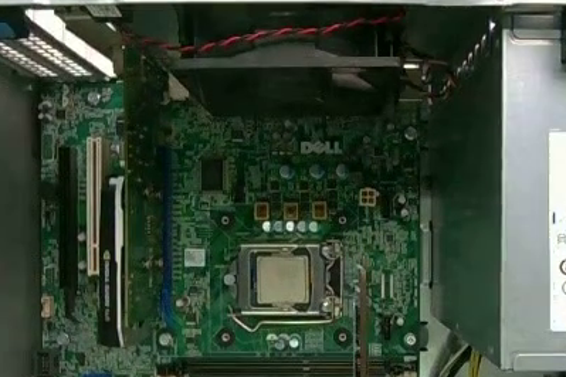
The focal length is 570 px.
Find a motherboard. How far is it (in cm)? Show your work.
Pixel: (210, 244)
Edges: (43, 254), (420, 262)
Size in pixels = √((420 − 43)² + (262 − 254)²) = 377 px
Physical size ≈ 24.1 cm
Distance from the camera = focal length × physical size ÷ size in pixels = 570 × 24.1 ÷ 377 = 36.4 cm
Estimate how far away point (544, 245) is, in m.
0.218
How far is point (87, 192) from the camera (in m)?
0.346
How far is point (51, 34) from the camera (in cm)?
27.7
